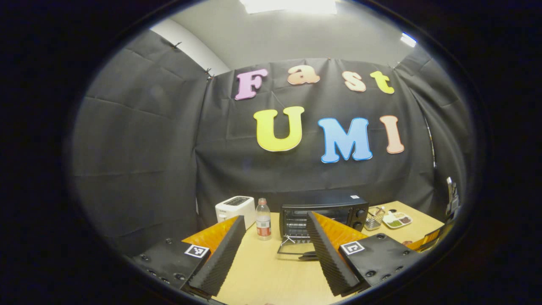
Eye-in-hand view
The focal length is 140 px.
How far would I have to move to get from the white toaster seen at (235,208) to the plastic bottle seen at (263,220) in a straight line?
I'd say 14.3 centimeters.
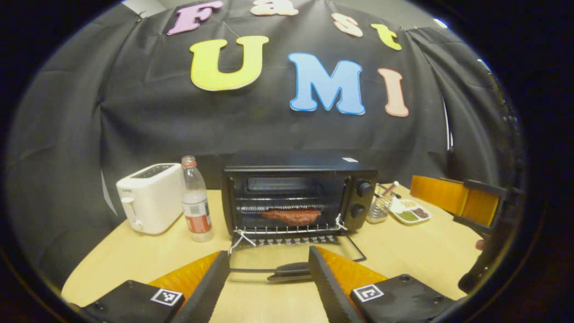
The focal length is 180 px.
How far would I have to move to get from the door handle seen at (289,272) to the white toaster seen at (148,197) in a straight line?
I'd say 38.6 centimeters.
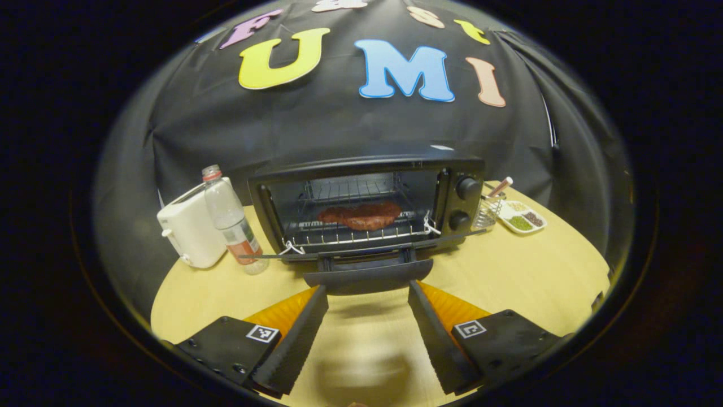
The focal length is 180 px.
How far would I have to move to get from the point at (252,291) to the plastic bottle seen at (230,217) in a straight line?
I'd say 16.0 centimeters.
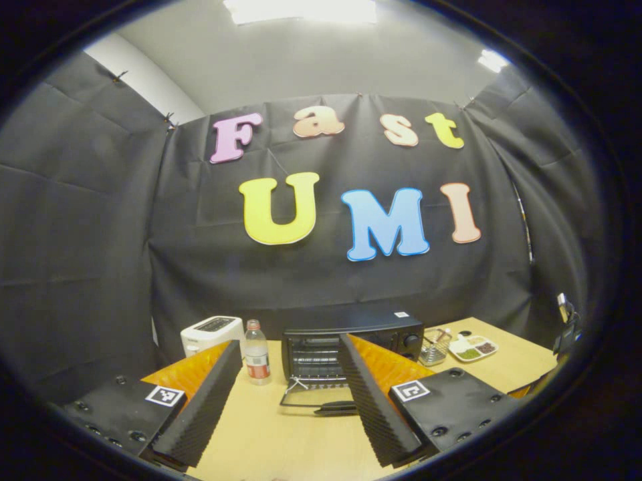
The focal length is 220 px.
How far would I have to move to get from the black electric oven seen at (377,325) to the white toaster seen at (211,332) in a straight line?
I'd say 45.7 centimeters.
